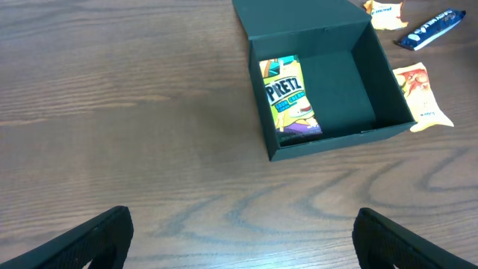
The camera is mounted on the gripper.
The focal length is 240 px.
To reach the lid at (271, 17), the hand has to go right.
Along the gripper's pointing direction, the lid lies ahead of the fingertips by 38.3 cm.
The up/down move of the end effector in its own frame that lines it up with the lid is 7.0 cm up.
